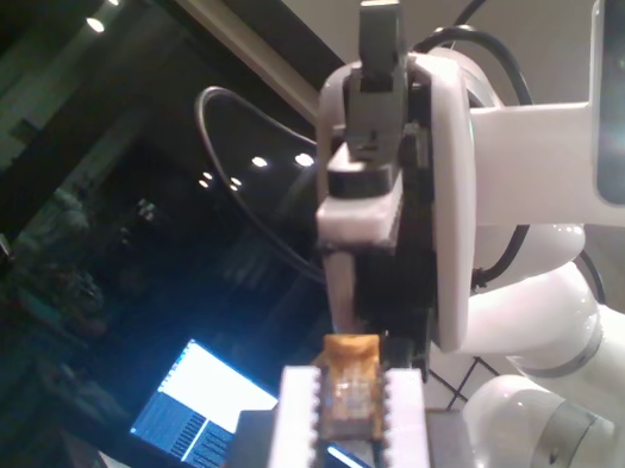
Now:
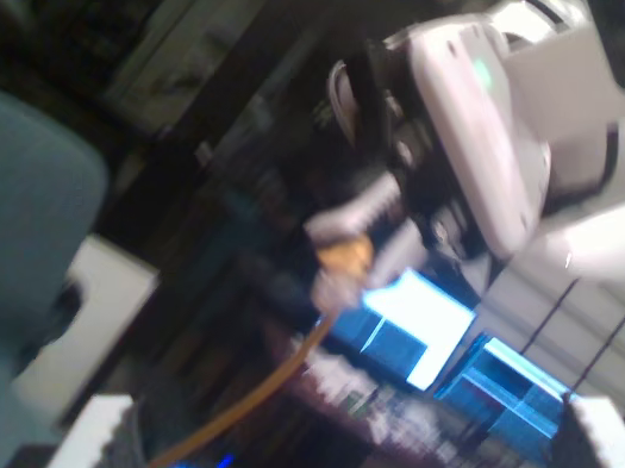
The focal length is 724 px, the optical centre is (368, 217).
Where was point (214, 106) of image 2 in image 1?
[14, 202]
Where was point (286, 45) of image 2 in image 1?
[97, 139]
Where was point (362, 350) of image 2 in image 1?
[183, 459]
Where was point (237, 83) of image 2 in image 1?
[41, 178]
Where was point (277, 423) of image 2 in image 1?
out of view
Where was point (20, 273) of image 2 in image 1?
out of view
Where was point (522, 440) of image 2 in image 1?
out of view
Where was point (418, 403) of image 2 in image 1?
out of view
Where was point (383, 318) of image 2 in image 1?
[208, 424]
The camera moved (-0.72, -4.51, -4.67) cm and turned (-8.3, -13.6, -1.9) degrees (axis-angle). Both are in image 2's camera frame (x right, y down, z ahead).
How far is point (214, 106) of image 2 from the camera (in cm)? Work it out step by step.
Same point in image 1: (14, 202)
Lens distortion: small
Corrected for the turn = (14, 202) rotated by (8.3, 13.6, 1.9) degrees = (207, 93)
Parallax in y = 93 - 106 = -13 px
Pixels from centre = 93 - 217 = -124 px
Depth = (focal length * move down - pixels from centre * move ahead) / parallax = (724 * (-4.51) - (-124) * (-4.67)) / (-13) = (-3265.24 - 579.08) / (-13) = -3844.32 / (-13) = 295.7 cm
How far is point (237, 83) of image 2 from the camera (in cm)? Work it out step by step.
Same point in image 1: (41, 178)
Lens distortion: small
Corrected for the turn = (41, 178) rotated by (8.3, 13.6, 1.9) degrees = (230, 70)
Parallax in y = 70 - 83 = -13 px
Pixels from centre = 70 - 217 = -147 px
Depth = (focal length * move down - pixels from centre * move ahead) / parallax = (724 * (-4.51) - (-147) * (-4.67)) / (-13) = (-3265.24 - 686.49) / (-13) = -3951.73 / (-13) = 304.0 cm
